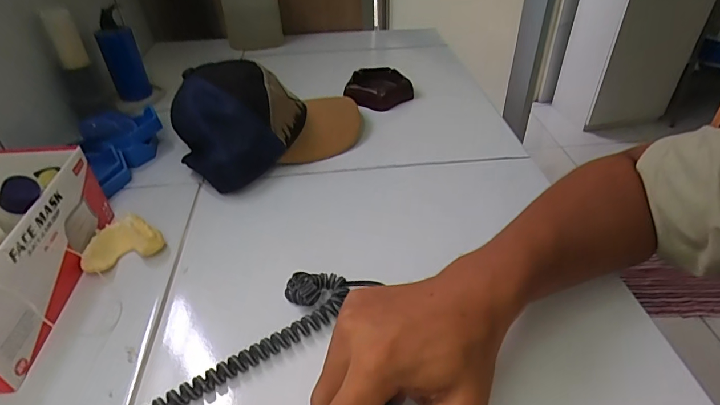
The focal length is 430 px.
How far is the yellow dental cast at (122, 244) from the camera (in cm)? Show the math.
Edges: (80, 261), (162, 233)
Actual size ≈ 8.3 cm
Size in the image = sqrt((162 - 80)^2 + (261 - 233)^2) = 87 px
Distance from the camera = focal length * actual size / size in the image = 430 * 8.3 / 87 = 41.0 cm
